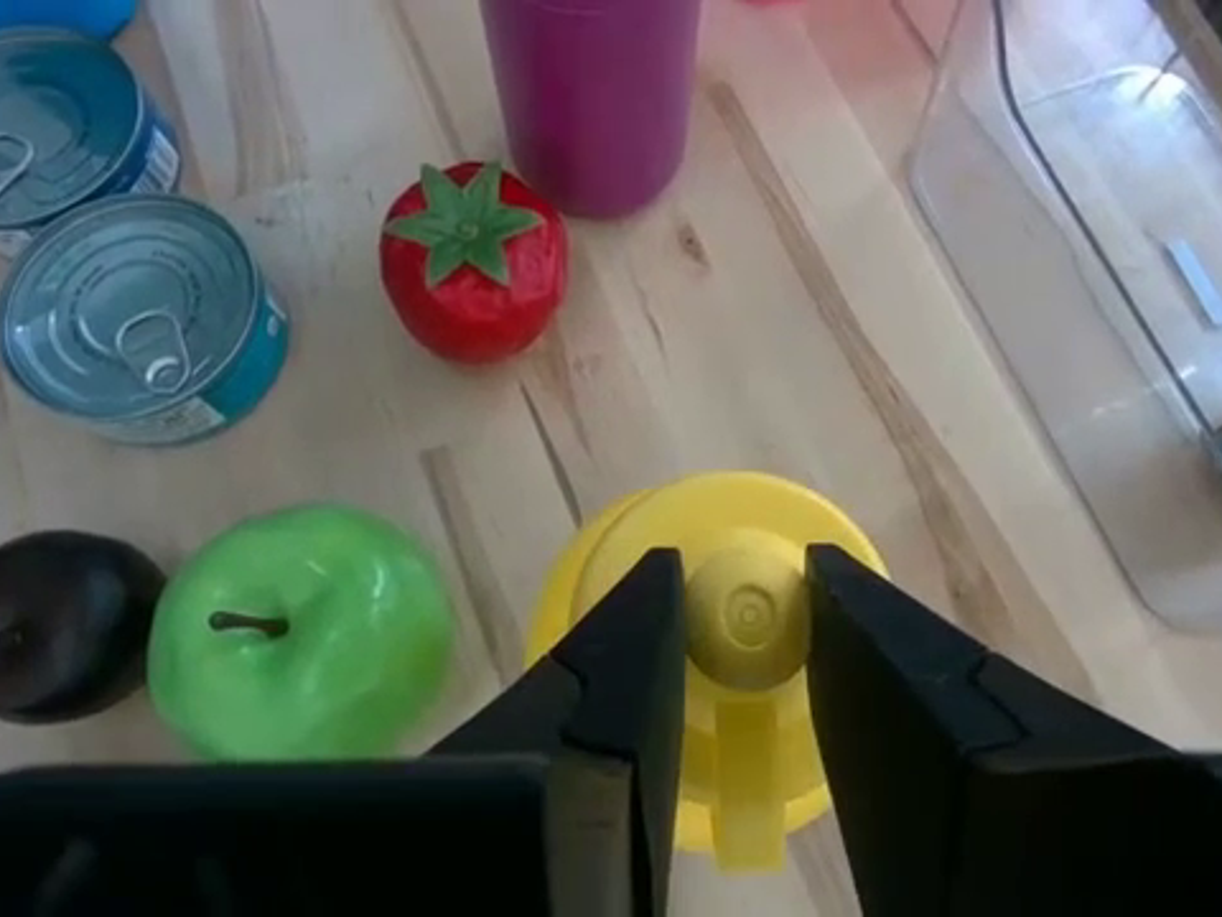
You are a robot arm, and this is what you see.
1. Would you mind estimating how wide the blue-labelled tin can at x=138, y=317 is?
About 8.2 cm across.
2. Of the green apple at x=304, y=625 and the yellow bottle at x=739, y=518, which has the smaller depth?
The yellow bottle, it seems.
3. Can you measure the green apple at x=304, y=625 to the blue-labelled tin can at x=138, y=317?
Approximately 14.0 cm.
